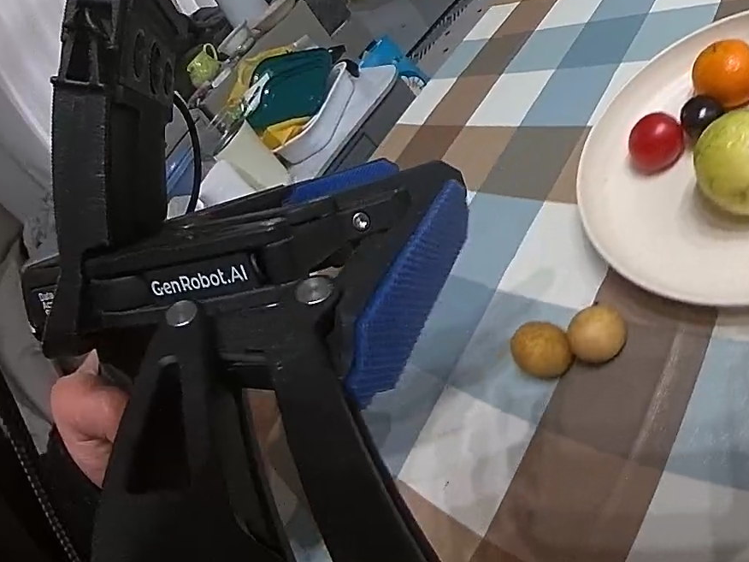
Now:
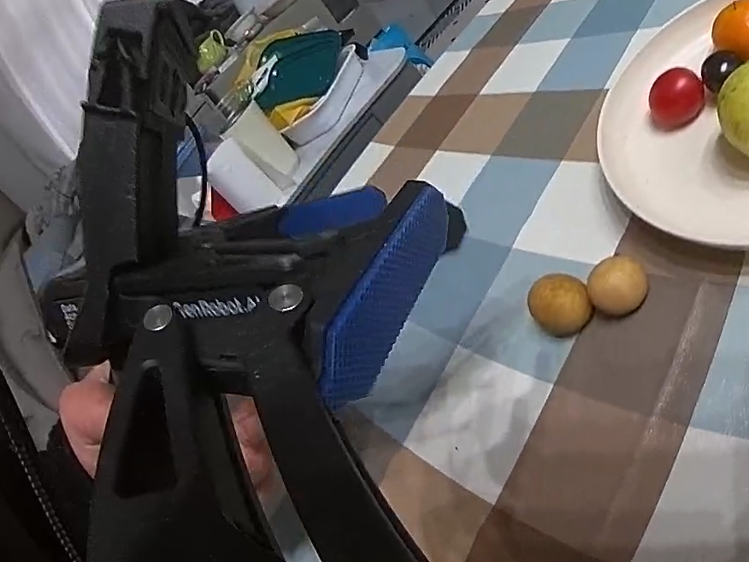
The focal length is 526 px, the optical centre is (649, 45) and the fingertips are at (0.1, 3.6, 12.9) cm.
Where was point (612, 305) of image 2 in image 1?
[591, 354]
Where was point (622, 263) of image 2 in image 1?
[601, 313]
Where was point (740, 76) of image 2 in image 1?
[716, 131]
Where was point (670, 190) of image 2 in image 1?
[647, 238]
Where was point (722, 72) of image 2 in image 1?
[701, 119]
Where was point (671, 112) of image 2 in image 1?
[650, 157]
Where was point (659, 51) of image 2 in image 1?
[641, 89]
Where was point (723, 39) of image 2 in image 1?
[703, 83]
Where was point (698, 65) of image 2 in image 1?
[678, 108]
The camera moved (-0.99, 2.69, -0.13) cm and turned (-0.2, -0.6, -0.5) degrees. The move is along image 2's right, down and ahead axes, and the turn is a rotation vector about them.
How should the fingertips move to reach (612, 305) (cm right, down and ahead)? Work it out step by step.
Same point in image 1: (591, 354)
Lens distortion: too large to triangulate
Depth ≈ 22.8 cm
Right of the camera ≈ -1.8 cm
Down from the camera ≈ 12.4 cm
From the fingertips = (right, down, depth) - fingertips = (-1.8, 12.4, 22.8) - (0.1, 3.6, 12.9) = (-1.9, 8.8, 9.9) cm
Between the fingers? no
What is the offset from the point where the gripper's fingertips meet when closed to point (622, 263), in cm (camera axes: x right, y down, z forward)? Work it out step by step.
Same point in image 1: (601, 313)
Lens distortion: too large to triangulate
Depth ≈ 23.8 cm
Right of the camera ≈ -1.3 cm
Down from the camera ≈ 10.6 cm
From the fingertips = (right, down, depth) - fingertips = (-1.3, 10.6, 23.8) - (0.1, 3.6, 12.9) = (-1.4, 7.0, 10.9) cm
Between the fingers? no
